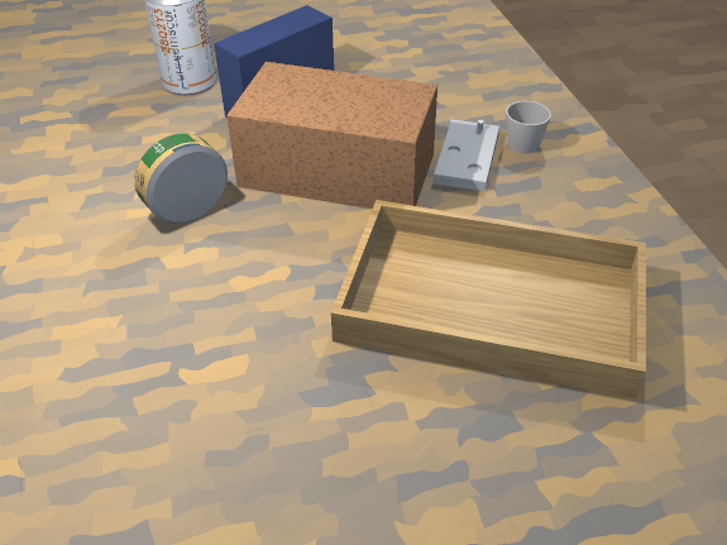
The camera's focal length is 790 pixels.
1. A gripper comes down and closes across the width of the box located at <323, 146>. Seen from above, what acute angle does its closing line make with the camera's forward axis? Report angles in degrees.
15
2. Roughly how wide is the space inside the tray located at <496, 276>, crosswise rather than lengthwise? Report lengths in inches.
5.4
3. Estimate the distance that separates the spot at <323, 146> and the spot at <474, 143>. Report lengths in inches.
7.5
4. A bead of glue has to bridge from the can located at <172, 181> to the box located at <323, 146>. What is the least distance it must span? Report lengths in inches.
0.7
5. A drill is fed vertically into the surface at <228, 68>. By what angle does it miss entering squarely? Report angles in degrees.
90
